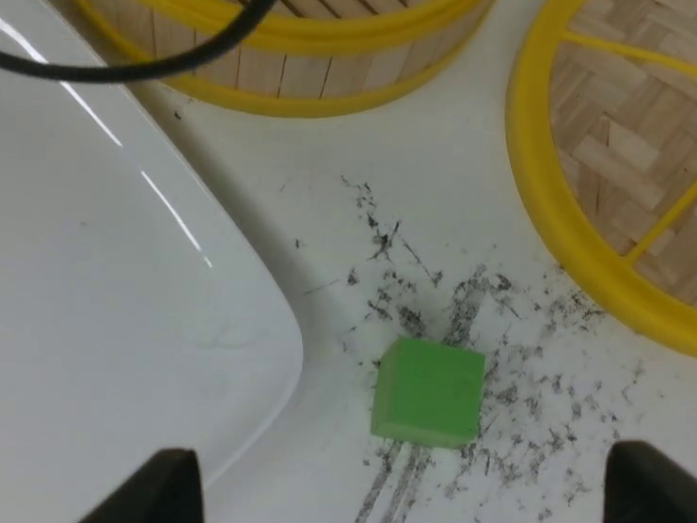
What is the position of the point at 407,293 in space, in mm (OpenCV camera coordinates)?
(26, 14, 374)

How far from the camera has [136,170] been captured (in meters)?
0.37

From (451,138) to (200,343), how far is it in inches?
6.03

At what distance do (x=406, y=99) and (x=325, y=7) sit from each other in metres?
0.07

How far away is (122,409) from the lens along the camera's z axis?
333 millimetres

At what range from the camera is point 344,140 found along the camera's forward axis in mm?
395

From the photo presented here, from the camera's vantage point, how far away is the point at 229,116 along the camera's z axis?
0.39 m

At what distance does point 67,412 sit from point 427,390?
13.9 centimetres

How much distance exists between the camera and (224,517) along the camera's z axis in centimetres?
32.9

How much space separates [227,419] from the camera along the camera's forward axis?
1.109 feet

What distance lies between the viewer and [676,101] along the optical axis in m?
0.39

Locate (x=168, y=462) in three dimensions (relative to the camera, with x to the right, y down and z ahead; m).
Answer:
(-0.023, 0.026, 0.110)

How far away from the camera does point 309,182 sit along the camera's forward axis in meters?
0.38

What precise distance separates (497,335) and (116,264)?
16.5 centimetres

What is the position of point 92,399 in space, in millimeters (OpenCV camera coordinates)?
(-99, 54, 333)

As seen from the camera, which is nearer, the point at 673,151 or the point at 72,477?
the point at 72,477

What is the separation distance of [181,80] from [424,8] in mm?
111

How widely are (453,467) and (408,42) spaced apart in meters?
0.18

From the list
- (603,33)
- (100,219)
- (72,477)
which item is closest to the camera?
(72,477)

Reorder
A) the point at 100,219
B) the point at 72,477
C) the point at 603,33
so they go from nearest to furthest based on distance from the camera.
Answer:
1. the point at 72,477
2. the point at 100,219
3. the point at 603,33

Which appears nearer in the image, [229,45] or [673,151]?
[229,45]

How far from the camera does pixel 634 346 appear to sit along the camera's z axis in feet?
1.26

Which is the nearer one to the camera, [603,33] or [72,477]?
[72,477]
